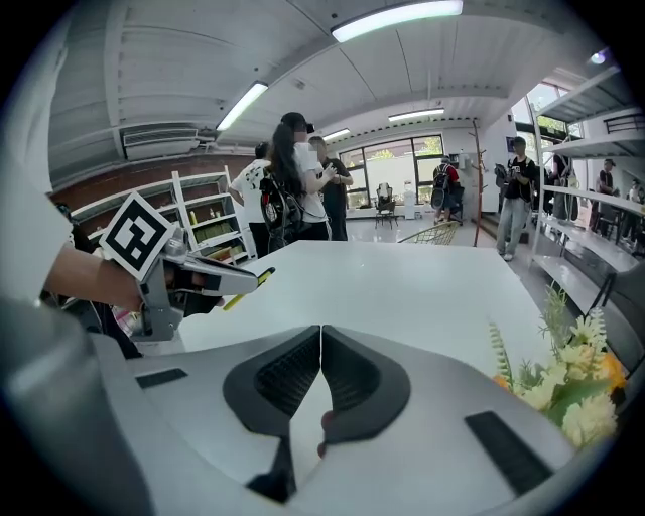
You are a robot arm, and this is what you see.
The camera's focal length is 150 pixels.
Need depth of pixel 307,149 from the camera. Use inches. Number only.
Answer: 25.6
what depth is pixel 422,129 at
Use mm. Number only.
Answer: 2692
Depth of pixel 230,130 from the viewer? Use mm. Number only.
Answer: 1874
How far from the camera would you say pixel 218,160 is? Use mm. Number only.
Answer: 2281
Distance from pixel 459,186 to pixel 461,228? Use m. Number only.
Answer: 0.981
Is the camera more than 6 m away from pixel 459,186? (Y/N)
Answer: N.
